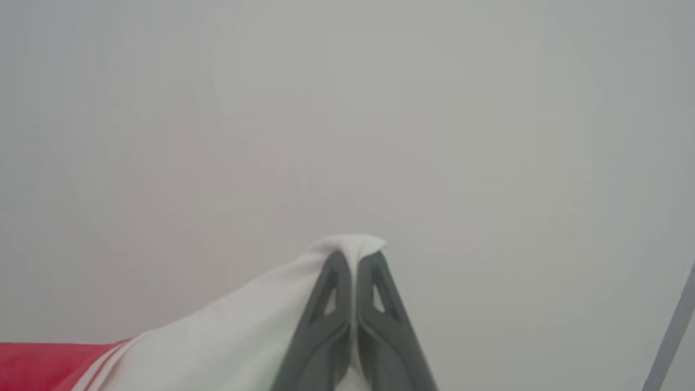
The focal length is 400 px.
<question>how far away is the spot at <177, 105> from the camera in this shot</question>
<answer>approximately 41.0 centimeters</answer>
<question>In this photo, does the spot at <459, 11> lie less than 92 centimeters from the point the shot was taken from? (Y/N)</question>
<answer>Y</answer>
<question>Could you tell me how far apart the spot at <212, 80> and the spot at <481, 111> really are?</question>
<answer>approximately 27.0 centimeters</answer>
